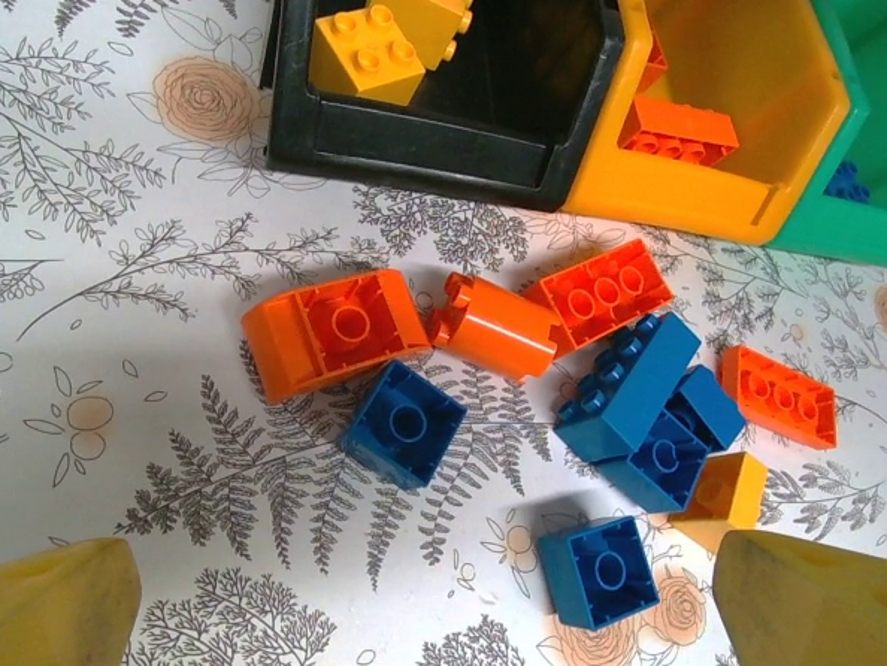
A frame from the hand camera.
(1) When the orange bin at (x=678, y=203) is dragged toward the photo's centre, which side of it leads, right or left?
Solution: left
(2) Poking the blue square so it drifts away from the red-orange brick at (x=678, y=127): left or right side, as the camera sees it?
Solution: right
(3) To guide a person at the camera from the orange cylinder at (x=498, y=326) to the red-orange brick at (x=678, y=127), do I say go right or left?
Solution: right
